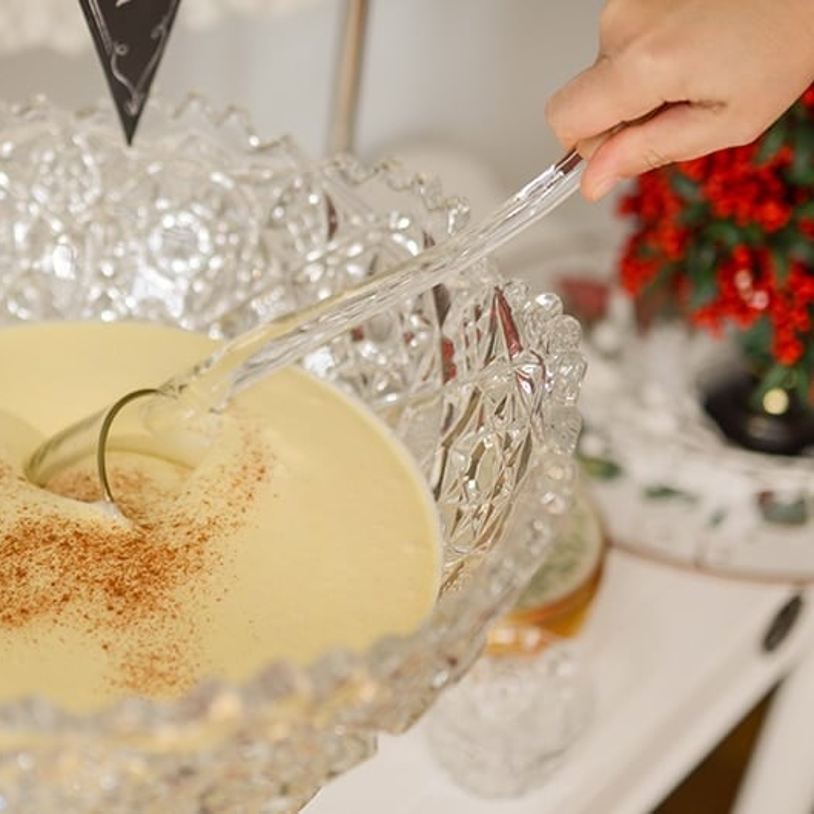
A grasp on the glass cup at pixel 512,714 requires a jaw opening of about 69 mm.
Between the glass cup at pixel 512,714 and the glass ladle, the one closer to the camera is the glass ladle.
